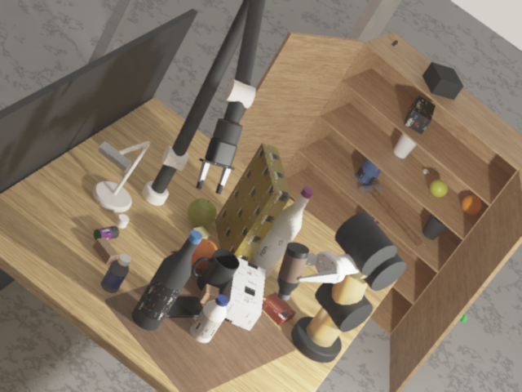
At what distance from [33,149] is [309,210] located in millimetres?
1624

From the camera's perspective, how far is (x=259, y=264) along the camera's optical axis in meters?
3.35

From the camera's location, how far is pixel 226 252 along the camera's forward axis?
3220mm

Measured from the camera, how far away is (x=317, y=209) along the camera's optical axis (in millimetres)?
4602

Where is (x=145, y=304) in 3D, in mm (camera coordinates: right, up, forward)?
(-281, -263, 2967)

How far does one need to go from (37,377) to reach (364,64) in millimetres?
1670

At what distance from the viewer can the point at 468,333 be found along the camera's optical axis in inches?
188.24

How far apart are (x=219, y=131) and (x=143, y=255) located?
49.6 centimetres

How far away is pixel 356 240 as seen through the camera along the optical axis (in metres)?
2.95

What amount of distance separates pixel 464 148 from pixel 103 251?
5.699 ft

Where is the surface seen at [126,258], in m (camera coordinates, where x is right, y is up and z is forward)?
(-0.333, -0.154, 3.006)

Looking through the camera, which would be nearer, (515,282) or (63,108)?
(63,108)

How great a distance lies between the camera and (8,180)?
3137mm

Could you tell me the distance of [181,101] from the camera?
5.06 meters

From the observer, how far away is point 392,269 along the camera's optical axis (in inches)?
118.18

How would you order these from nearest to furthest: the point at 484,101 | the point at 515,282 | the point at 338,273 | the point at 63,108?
the point at 338,273 < the point at 63,108 < the point at 515,282 < the point at 484,101

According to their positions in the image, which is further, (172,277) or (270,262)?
(270,262)
